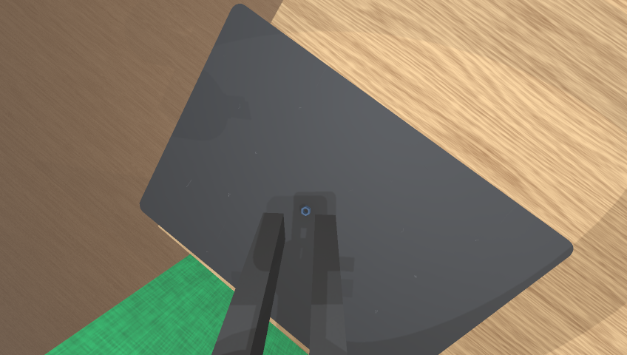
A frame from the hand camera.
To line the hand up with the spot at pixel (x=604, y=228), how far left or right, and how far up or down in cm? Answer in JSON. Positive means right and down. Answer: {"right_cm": 35.3, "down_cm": 9.5}
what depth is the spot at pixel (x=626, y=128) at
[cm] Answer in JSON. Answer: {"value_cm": 23.9}
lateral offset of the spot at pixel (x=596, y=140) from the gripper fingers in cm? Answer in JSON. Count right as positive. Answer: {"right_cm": 32.4}
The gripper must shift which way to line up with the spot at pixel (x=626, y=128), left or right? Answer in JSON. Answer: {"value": "right"}
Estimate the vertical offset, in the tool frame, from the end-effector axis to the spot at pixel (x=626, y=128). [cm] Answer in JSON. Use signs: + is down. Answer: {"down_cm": -1.5}
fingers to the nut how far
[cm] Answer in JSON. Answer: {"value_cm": 20.8}
